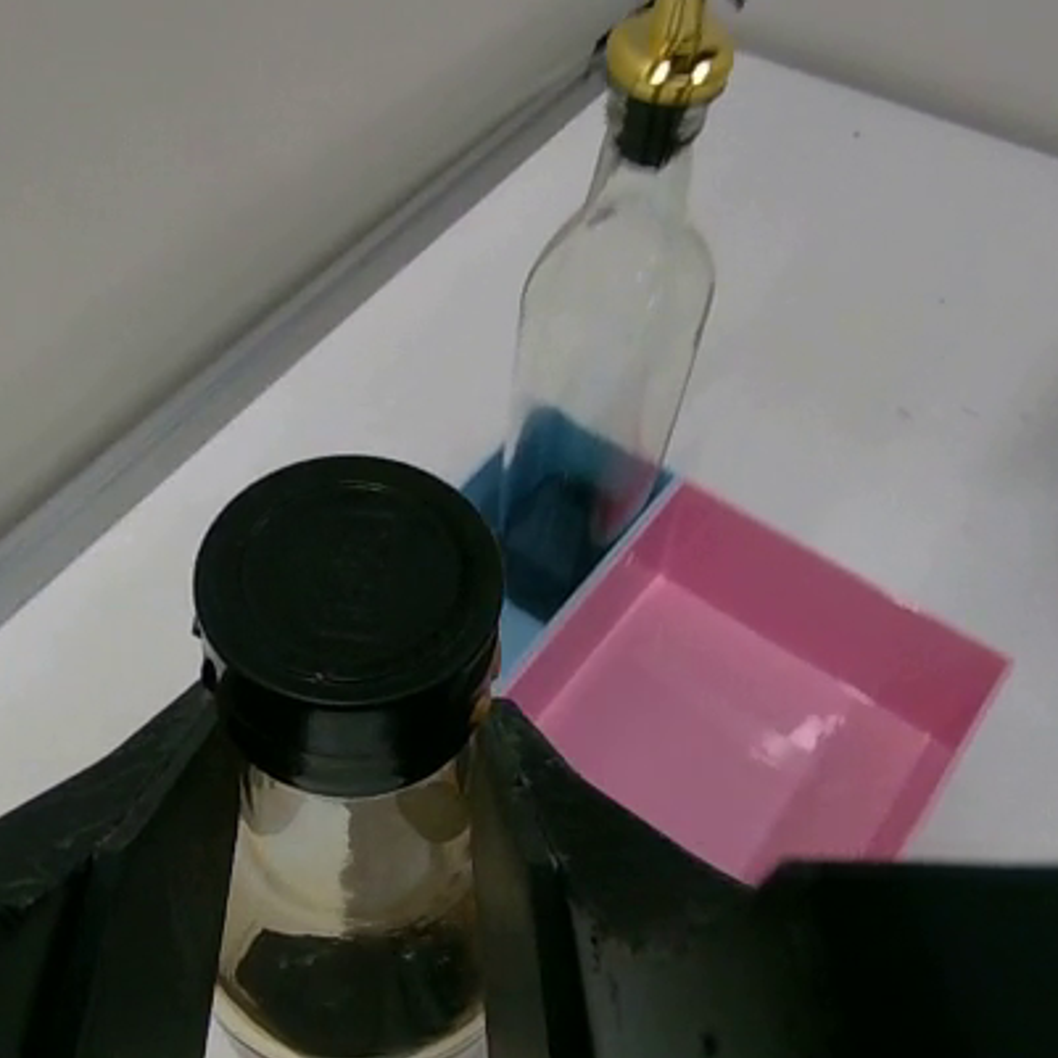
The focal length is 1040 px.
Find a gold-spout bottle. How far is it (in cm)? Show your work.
Position in the image: (616, 299)
Edges: (537, 261), (707, 310)
Size in the image = sqrt((707 - 537)^2 + (310 - 261)^2) = 177 px
Actual size: about 6.0 cm
Distance from the camera = focal length * actual size / size in the image = 1040 * 6.0 / 177 = 35.3 cm
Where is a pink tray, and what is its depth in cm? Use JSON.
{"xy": [755, 700], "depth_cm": 46.9}
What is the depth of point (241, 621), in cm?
10.4
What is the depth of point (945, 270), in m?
0.64
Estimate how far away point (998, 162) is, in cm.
69.7
